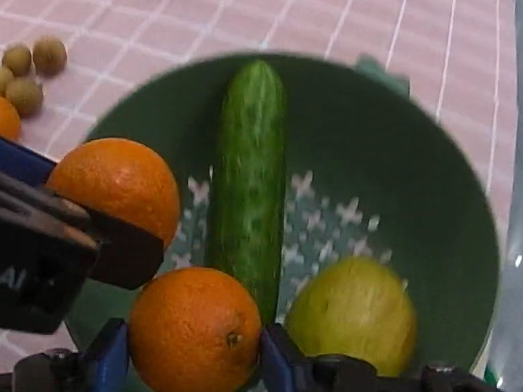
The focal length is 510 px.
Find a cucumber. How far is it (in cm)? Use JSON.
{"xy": [246, 206], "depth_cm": 23.1}
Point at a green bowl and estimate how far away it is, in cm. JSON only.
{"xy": [423, 214], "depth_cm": 24.2}
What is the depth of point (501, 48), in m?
0.37
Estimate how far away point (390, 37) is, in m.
0.38
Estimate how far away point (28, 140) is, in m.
0.33
